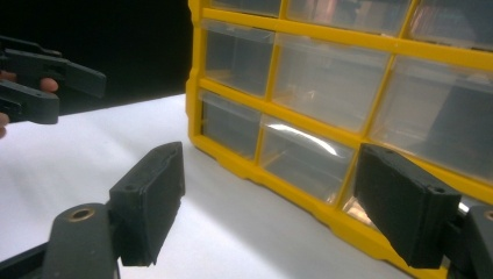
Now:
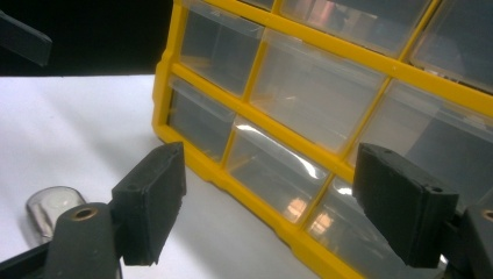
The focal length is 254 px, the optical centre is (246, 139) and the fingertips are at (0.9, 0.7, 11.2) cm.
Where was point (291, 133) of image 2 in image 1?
[313, 122]
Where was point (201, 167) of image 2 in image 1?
[238, 167]
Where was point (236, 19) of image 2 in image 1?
[249, 30]
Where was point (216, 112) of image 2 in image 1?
[244, 114]
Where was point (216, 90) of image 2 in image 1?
[241, 94]
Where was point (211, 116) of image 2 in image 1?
[239, 120]
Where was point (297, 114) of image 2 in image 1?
[317, 105]
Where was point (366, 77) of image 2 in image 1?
[373, 58]
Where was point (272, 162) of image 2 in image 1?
[301, 151]
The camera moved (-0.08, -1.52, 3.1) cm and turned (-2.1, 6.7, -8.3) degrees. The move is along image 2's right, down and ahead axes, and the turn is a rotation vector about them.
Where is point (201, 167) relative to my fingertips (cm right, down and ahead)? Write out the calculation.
Same point in image 1: (238, 167)
Lens distortion: small
Corrected for the turn = (238, 167) rotated by (2.1, -6.7, 8.3) degrees = (205, 154)
Disparity in y = 154 - 167 = -13 px
Pixels from centre = 154 - 139 = 15 px
Depth = (focal length * move down - pixels from centre * move ahead) / disparity = (254 * (-1.52) - 15 * 3.1) / (-13) = (-386.08 - 46.5) / (-13) = -432.58 / (-13) = 33.3 cm
Right of the camera = (x - centre x) * depth / focal length = (201 - 246) * 33.3 / 254 = -5.9 cm
Down from the camera = (y - centre y) * depth / focal length = (167 - 139) * 33.3 / 254 = 3.7 cm
From the fingertips = (right, down, depth) - fingertips = (-5.9, 3.7, 33.3) - (0.9, 0.7, 11.2) = (-6.8, 3.0, 22.1) cm
Between the fingers? no
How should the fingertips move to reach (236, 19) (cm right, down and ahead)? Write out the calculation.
Same point in image 1: (249, 30)
Lens distortion: small
Corrected for the turn = (249, 30) rotated by (2.1, -6.7, 8.3) degrees = (236, 18)
Disparity in y = 18 - 19 = -1 px, too small to triangulate
Depth by eye ≈ 25.9 cm
Right of the camera ≈ -1.0 cm
Down from the camera ≈ -12.4 cm
From the fingertips = (right, down, depth) - fingertips = (-1.0, -12.4, 25.9) - (0.9, 0.7, 11.2) = (-1.9, -13.1, 14.7) cm
Between the fingers? no
